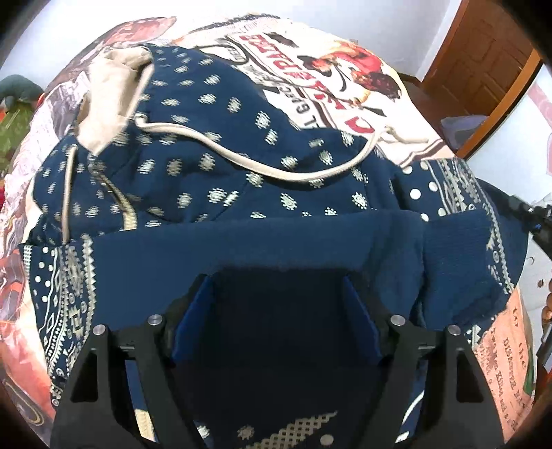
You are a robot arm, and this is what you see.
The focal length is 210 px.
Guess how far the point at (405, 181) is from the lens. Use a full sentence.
In camera coordinates, the point at (405, 181) has a depth of 12.9 cm.
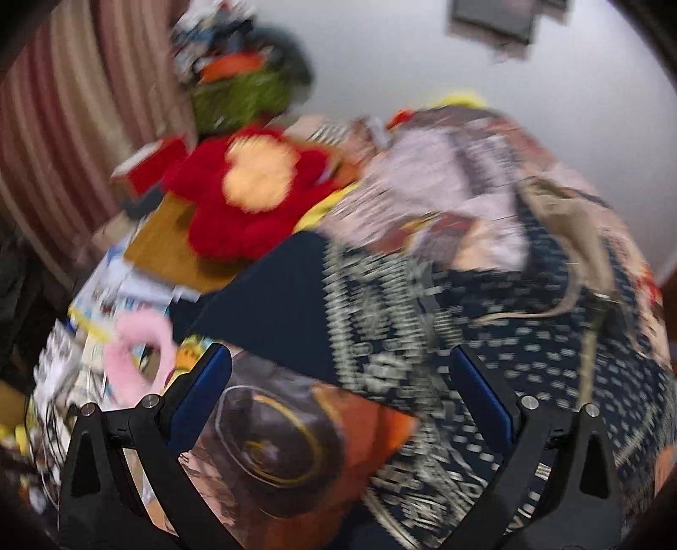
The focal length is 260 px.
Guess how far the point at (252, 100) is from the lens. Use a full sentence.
In camera coordinates, the point at (252, 100) has a depth of 102.0 cm.
